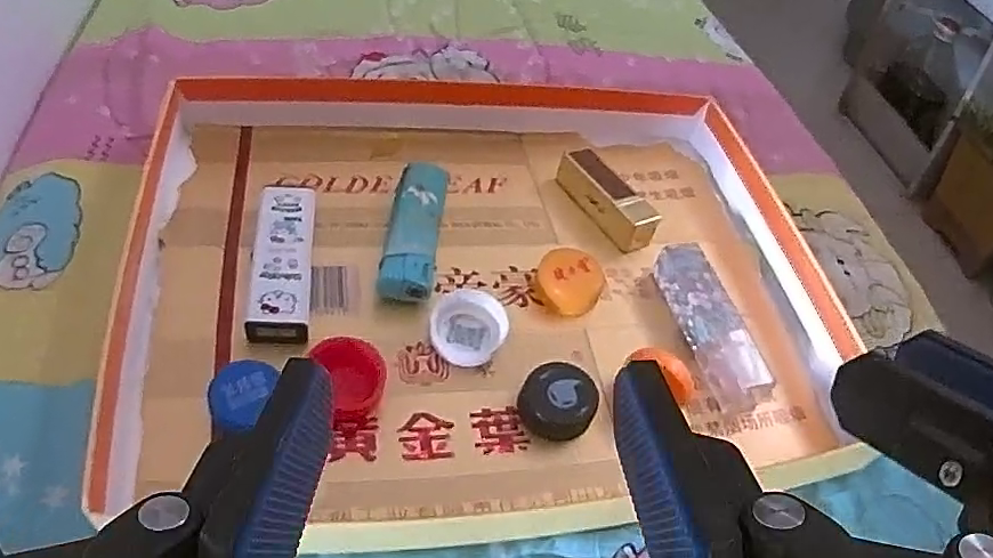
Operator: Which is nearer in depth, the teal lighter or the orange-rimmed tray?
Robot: The orange-rimmed tray
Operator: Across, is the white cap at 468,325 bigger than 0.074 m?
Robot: No
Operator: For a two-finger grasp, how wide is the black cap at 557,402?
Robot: 0.030 m
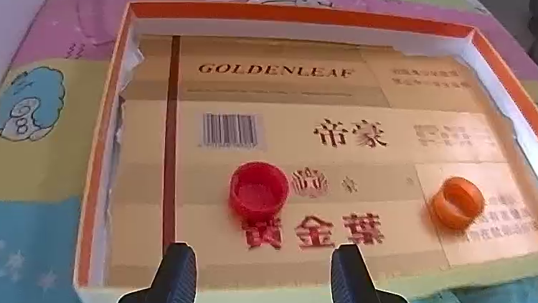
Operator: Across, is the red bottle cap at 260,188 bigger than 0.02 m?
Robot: Yes
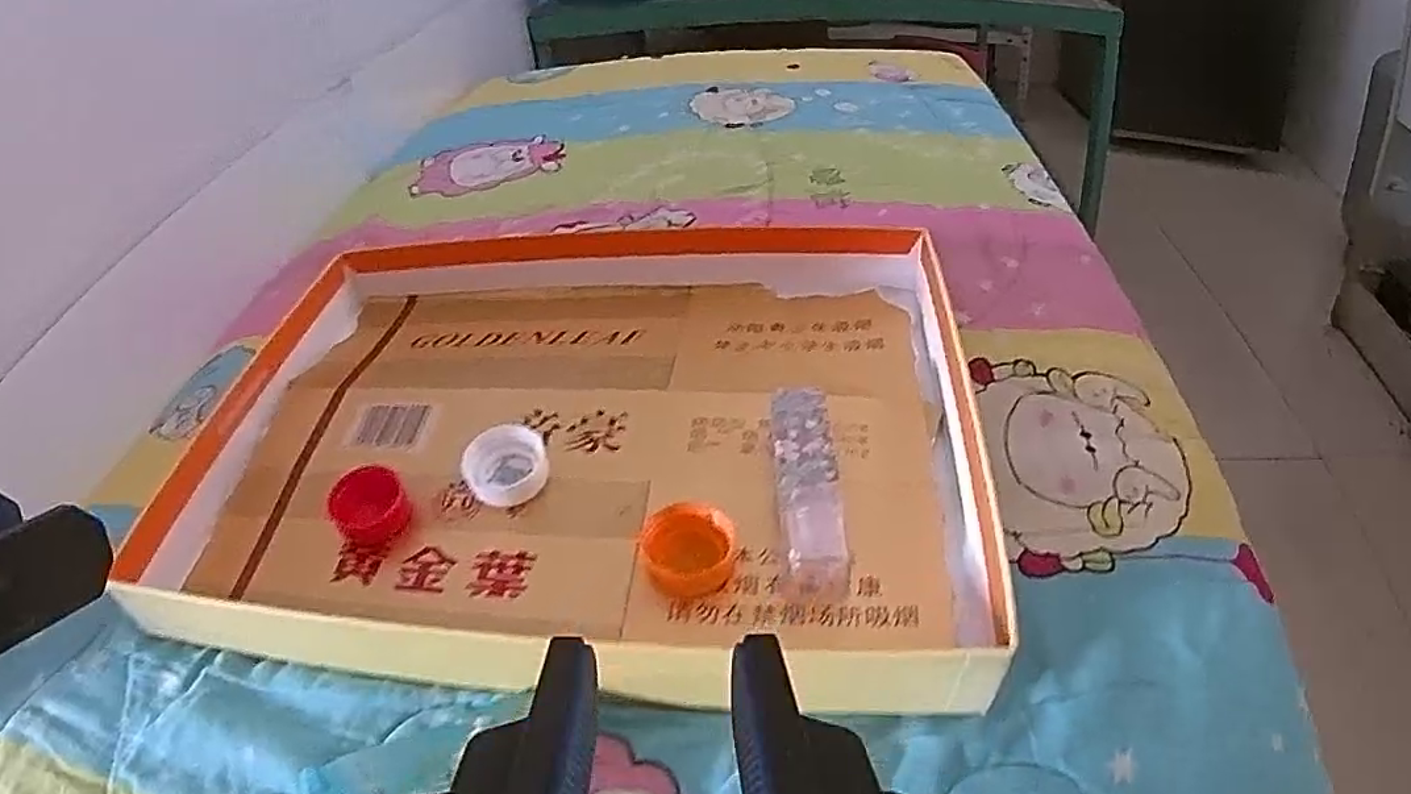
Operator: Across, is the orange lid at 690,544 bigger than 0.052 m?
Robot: No
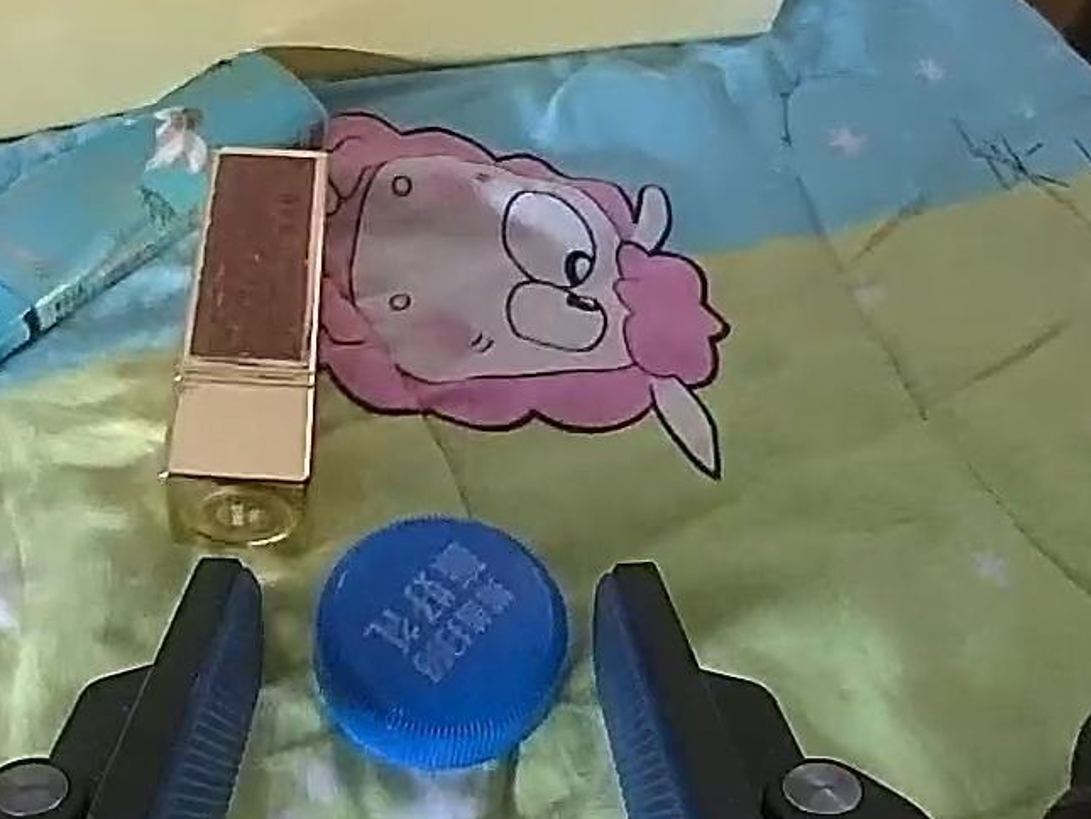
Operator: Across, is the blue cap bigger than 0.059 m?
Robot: No
